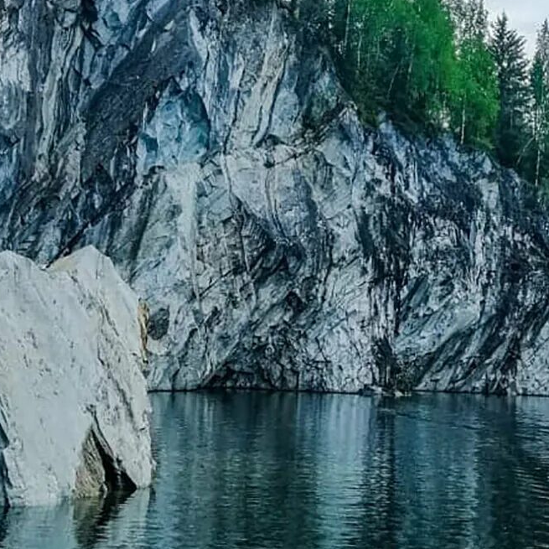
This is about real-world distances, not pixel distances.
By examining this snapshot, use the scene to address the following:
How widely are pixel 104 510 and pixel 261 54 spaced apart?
5213 centimetres

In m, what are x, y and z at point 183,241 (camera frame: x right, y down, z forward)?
(-5.56, -2.02, 69.19)

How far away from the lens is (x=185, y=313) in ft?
234

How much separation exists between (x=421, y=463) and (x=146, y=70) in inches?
1344

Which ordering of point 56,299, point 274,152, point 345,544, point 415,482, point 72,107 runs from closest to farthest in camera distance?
point 345,544 → point 56,299 → point 415,482 → point 72,107 → point 274,152

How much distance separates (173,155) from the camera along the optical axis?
6894 cm

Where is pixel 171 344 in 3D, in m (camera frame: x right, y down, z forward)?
(-6.57, 4.48, 71.84)

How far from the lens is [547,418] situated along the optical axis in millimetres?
69145

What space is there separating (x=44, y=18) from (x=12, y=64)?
6.21 metres

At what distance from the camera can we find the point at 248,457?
128 ft

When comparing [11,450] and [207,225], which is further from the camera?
[207,225]

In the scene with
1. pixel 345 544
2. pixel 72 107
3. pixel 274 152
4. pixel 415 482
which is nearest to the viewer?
pixel 345 544

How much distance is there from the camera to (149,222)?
223ft

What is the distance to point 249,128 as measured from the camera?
75.3 meters

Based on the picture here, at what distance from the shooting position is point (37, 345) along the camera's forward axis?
92.6ft

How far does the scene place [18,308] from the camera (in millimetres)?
28085

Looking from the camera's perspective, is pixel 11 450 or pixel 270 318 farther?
pixel 270 318

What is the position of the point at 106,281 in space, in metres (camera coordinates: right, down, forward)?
(-5.07, 0.20, 34.13)

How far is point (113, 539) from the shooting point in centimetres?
2386

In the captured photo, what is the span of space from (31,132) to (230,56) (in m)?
19.7

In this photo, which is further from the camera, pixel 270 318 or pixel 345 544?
pixel 270 318

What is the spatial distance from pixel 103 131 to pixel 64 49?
5439 millimetres

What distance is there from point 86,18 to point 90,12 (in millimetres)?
360
